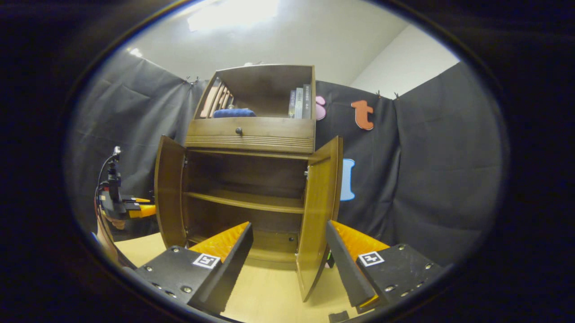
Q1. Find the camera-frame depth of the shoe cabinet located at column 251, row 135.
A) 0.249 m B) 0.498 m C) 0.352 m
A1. B

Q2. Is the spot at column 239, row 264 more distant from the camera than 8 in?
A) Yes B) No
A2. B

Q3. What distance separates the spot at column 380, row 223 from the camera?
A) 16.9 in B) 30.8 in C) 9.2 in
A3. B

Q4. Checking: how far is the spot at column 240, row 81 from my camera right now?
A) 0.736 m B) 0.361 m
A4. A

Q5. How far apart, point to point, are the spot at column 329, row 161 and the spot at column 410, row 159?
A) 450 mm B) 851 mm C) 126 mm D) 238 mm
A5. B

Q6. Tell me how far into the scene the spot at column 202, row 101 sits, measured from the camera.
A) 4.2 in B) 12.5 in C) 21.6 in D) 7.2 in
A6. C

